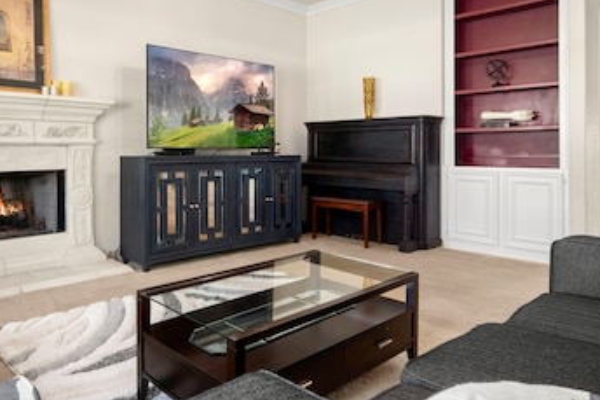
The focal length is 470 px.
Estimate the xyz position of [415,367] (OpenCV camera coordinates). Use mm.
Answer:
(295, 448, 1419)

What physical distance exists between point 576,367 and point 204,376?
104 centimetres

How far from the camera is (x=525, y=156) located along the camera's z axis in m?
4.93

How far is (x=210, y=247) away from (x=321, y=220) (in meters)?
1.88

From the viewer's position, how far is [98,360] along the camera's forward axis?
2069 mm

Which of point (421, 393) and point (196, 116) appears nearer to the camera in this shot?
point (421, 393)

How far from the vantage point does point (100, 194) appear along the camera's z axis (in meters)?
3.83

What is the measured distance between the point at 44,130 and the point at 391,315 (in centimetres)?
281

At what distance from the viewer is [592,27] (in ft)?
15.0

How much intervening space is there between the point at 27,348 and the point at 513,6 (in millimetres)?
4771

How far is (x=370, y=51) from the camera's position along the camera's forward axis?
533 cm

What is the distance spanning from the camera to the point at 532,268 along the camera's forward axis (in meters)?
4.38

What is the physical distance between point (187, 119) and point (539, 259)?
130 inches

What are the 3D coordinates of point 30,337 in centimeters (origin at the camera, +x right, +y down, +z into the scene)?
(-137, 70, 224)

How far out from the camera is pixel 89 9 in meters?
3.61

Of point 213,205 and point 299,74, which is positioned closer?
point 213,205

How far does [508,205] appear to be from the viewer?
4767 mm

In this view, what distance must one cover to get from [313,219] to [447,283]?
183 cm

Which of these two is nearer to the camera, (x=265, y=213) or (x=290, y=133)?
(x=265, y=213)

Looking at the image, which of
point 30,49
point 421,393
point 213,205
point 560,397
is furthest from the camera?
point 213,205

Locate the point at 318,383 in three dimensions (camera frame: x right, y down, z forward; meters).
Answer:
(0.04, 0.64, 1.78)

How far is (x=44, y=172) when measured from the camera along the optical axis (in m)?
3.48

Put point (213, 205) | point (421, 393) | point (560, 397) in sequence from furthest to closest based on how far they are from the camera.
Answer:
1. point (213, 205)
2. point (421, 393)
3. point (560, 397)
